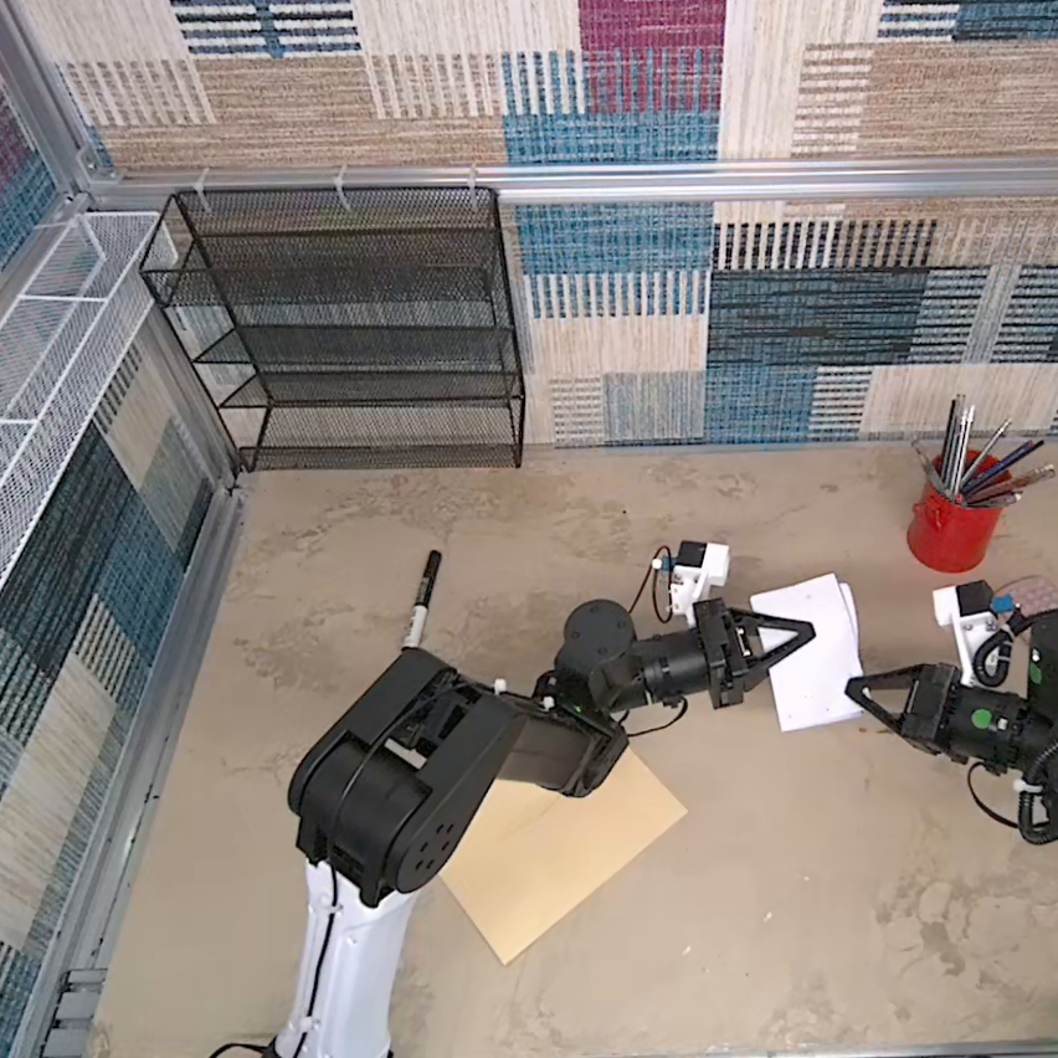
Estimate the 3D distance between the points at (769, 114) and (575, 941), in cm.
80.2
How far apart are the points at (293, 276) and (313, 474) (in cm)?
26.5
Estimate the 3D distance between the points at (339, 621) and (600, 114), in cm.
61.0
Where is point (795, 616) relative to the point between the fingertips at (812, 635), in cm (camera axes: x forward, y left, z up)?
0.5, 1.5, 1.6
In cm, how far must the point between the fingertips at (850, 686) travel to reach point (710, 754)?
18.8
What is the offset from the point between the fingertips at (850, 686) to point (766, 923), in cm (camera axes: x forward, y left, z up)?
2.1, 7.1, -21.9
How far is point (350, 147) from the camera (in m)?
0.934
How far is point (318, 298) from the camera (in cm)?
108.6
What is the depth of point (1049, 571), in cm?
110.0
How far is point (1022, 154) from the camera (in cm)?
96.0
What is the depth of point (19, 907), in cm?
85.3
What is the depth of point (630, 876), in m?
0.879
